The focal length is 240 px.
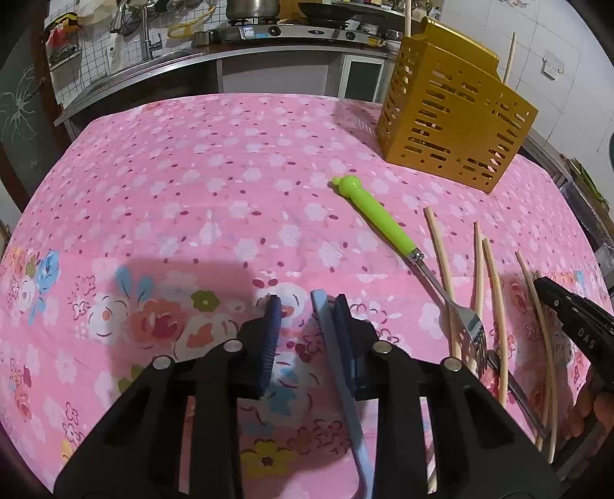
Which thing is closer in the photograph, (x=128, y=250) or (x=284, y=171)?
(x=128, y=250)

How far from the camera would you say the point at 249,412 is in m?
0.091

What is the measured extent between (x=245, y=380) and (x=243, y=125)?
0.246 metres

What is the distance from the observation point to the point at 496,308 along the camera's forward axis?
0.445ft

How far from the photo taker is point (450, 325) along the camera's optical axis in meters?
0.125

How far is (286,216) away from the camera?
161 millimetres

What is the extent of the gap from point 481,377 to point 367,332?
0.104m

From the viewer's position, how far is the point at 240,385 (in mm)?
63

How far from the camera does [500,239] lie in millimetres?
179

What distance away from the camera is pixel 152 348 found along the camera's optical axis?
0.099 metres

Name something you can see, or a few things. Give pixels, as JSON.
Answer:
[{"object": "blue handle", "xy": [338, 353]}]

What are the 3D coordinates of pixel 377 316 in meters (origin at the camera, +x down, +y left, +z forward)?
(0.041, -0.040, 0.127)

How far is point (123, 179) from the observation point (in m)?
0.168

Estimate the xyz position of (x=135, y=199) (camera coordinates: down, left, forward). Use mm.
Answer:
(-37, 141, 155)

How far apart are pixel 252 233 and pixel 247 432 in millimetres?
117

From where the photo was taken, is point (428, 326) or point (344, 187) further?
point (344, 187)

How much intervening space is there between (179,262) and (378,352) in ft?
0.397

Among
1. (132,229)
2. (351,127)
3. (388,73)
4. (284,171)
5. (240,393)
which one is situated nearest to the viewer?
(240,393)
